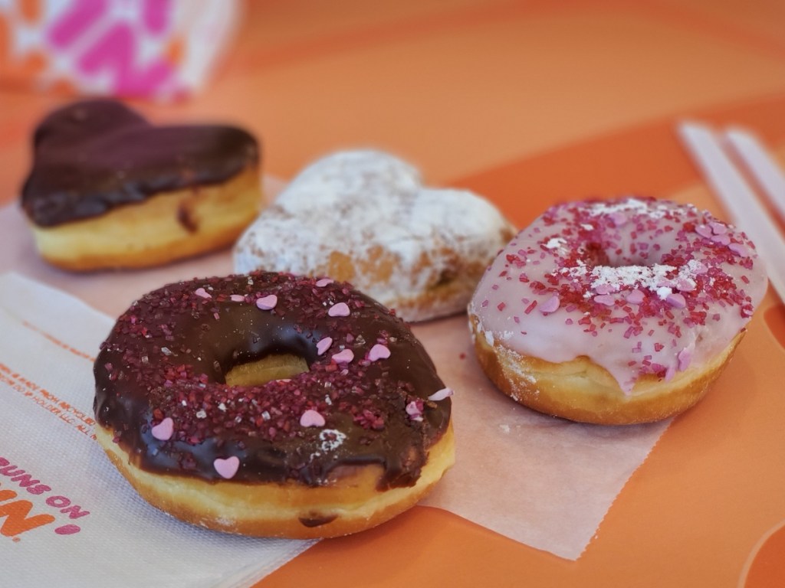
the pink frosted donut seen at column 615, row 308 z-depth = 407 millimeters
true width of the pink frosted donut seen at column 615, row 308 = 86 millimeters
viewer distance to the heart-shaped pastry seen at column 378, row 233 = 475 millimeters
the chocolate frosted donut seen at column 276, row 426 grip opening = 95 millimeters
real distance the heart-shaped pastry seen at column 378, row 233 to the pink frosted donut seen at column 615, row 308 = 99 millimeters
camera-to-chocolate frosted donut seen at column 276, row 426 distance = 372 millimeters
